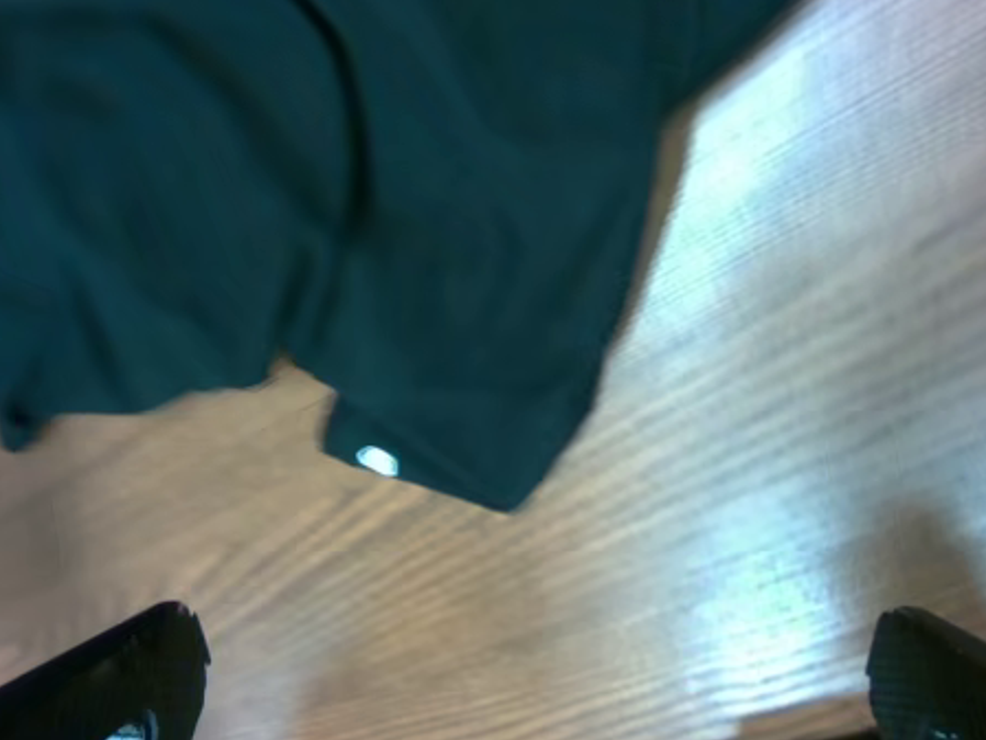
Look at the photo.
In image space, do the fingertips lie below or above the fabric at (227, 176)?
Below
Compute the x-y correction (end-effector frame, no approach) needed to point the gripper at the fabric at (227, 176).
0.150 m left, 0.019 m up
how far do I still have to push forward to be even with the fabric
About 0.277 m
